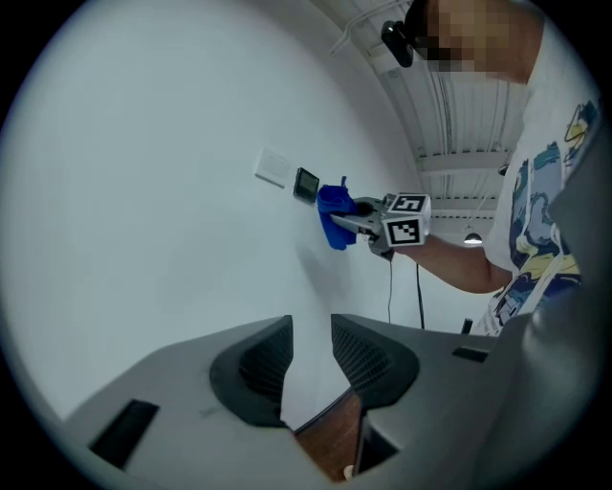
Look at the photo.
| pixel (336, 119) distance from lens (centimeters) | 54 |
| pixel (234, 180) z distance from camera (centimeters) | 29 |
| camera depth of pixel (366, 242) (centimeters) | 71 |
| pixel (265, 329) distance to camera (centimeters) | 8 |
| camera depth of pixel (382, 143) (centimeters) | 96 |
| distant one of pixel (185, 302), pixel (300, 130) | pixel (300, 130) |
